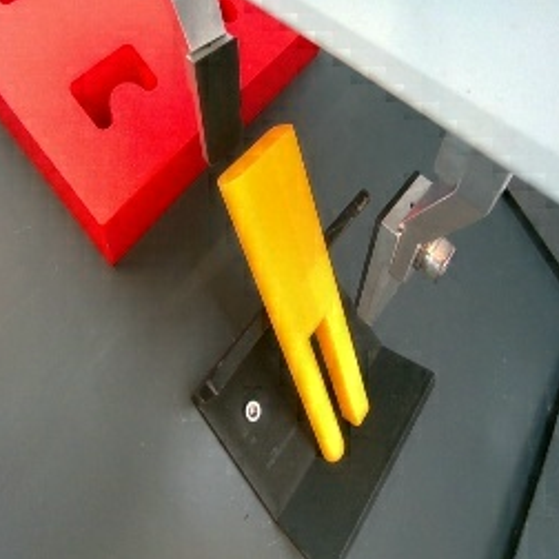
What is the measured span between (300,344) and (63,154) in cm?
14.0

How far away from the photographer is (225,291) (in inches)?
9.25

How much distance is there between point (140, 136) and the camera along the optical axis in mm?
187

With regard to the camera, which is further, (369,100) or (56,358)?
(369,100)

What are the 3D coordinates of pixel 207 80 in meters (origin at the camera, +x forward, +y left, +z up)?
(0.142, 0.030, 0.062)

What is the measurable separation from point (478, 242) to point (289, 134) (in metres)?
0.26

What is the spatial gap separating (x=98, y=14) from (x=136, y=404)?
0.561 ft

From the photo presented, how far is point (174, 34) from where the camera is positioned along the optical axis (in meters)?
0.21

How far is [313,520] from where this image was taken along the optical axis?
0.20m

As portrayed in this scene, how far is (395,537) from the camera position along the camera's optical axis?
0.24 meters

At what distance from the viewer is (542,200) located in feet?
1.12

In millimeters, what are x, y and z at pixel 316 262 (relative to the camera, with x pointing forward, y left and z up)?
(175, -18, 6)

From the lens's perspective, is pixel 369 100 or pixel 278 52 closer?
pixel 278 52

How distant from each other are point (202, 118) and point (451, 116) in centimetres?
11.1

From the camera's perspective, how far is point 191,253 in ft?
0.77

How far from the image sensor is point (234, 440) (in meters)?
0.21

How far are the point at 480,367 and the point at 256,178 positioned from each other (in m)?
0.25

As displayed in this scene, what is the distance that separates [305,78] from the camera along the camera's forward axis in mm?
302

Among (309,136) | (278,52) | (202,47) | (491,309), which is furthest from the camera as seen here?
(491,309)

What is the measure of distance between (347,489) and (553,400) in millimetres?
236

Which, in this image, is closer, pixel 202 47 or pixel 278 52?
pixel 202 47

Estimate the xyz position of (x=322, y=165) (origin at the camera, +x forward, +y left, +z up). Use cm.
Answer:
(28.7, -3.6, 7.1)

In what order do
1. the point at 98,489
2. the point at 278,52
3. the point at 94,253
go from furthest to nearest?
the point at 278,52 → the point at 94,253 → the point at 98,489
